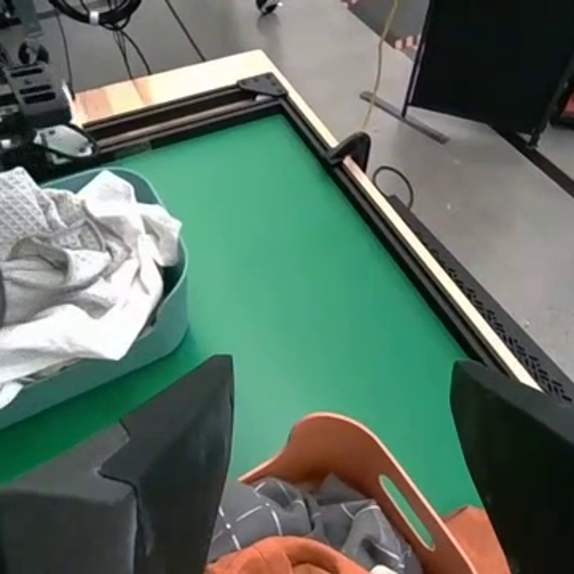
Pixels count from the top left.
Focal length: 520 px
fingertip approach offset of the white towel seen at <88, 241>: 14.9 inches
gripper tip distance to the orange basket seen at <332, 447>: 12.5 inches
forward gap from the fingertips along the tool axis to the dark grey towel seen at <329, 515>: 8.1 inches
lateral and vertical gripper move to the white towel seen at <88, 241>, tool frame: left by 8.3 inches and down by 2.8 inches
